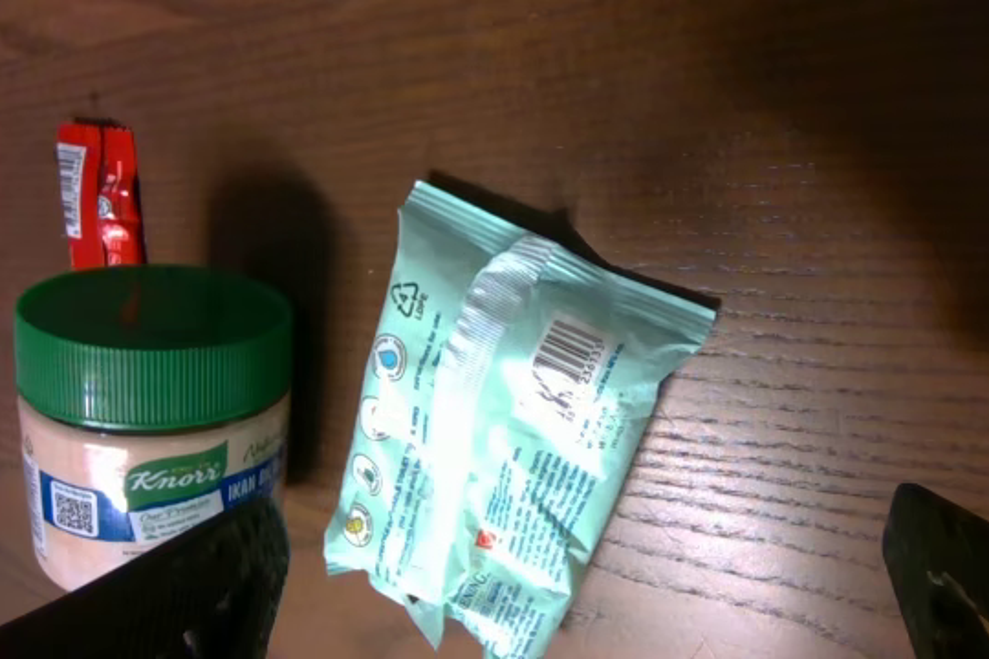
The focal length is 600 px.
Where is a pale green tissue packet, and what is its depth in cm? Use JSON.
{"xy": [530, 346], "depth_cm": 14.1}
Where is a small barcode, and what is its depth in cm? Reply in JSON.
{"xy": [74, 502], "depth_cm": 15.4}
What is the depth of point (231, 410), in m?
0.163
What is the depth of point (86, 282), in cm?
16.9
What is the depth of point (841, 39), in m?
0.118
